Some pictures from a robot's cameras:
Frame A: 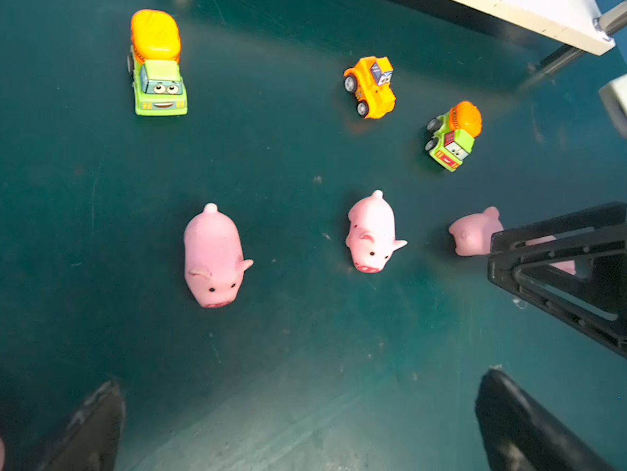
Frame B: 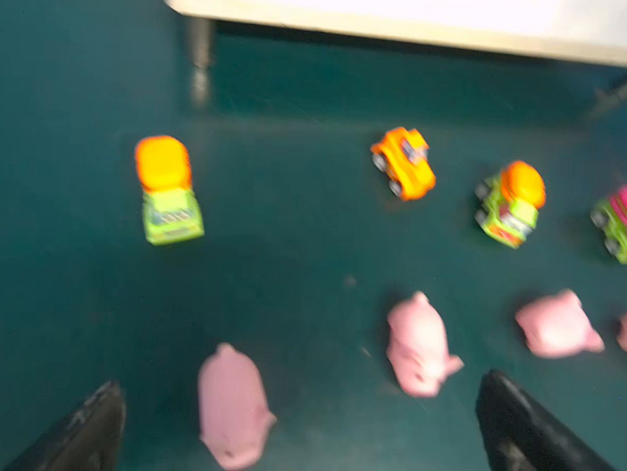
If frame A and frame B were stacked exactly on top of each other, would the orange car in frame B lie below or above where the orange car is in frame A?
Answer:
below
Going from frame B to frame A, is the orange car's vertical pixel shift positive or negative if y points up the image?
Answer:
positive
